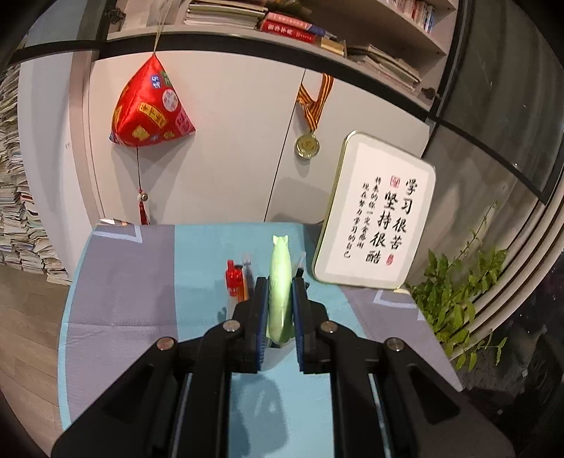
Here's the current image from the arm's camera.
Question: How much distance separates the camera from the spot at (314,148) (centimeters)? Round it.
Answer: around 53 cm

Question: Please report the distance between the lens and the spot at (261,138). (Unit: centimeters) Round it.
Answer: around 50 cm

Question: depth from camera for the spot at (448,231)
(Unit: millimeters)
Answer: around 652 mm

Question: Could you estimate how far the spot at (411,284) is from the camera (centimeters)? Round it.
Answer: around 80 cm

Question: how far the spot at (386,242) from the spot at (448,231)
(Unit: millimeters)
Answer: around 565 mm

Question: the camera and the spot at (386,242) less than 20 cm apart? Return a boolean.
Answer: false

